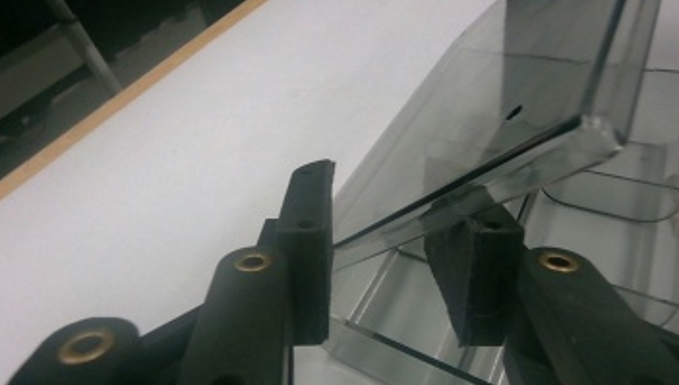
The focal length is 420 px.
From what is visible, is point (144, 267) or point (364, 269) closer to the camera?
point (364, 269)

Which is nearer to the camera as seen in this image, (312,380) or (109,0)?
(312,380)

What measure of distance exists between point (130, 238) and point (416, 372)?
0.648 feet

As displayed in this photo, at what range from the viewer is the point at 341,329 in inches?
5.77

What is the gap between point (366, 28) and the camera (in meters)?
0.408

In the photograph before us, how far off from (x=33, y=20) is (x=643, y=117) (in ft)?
6.523

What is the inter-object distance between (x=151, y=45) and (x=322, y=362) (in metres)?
2.280

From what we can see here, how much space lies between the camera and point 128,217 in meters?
0.273

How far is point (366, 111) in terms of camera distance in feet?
1.005

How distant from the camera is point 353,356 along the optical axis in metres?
0.163

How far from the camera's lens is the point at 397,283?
0.644 ft

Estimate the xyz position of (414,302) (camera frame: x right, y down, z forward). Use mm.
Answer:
(34, 50, 187)

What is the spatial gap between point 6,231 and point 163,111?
0.144 meters

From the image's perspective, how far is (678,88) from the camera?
0.198 metres

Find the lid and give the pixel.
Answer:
(523, 80)

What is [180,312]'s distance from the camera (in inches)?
8.32

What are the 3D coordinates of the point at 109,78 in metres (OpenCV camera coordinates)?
(-0.963, -0.477, 1.796)

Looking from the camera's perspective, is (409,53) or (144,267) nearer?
(144,267)
